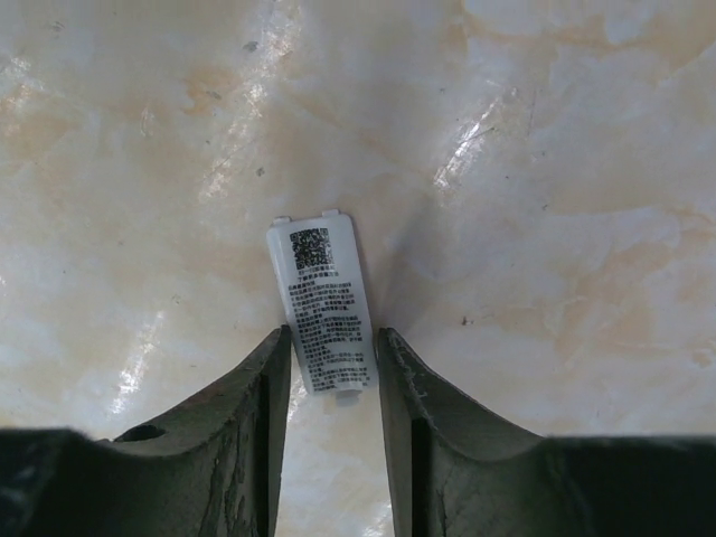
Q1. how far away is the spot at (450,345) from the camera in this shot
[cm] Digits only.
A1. 15.2

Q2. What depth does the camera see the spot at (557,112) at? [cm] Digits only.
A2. 12.0

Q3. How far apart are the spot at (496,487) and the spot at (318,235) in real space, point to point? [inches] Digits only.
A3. 3.8

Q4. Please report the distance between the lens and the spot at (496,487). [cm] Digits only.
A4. 4.5

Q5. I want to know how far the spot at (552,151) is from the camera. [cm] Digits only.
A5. 12.4

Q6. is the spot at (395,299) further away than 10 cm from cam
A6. yep

